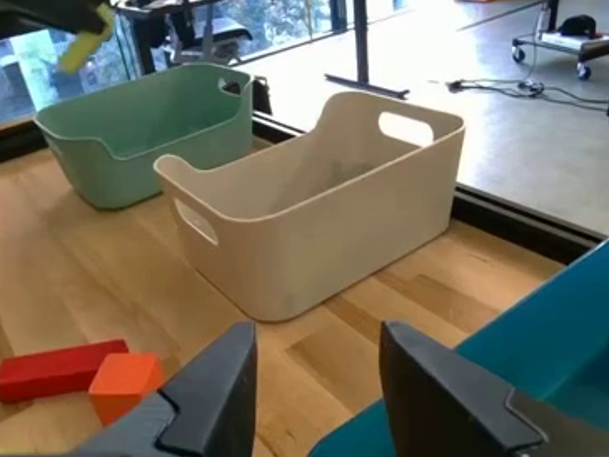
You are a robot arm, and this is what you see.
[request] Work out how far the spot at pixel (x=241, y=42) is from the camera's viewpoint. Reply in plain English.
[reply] Relative to the camera, the spot at pixel (x=241, y=42) sits at a depth of 3.243 meters.
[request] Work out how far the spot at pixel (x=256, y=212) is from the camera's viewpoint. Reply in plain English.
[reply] The camera is separated from the spot at pixel (x=256, y=212) by 0.459 meters.
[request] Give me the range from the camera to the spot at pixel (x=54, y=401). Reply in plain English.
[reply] The spot at pixel (x=54, y=401) is at a depth of 0.306 meters.
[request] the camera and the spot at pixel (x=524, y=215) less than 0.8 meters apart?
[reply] yes
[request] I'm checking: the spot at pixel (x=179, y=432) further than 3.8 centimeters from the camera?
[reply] yes
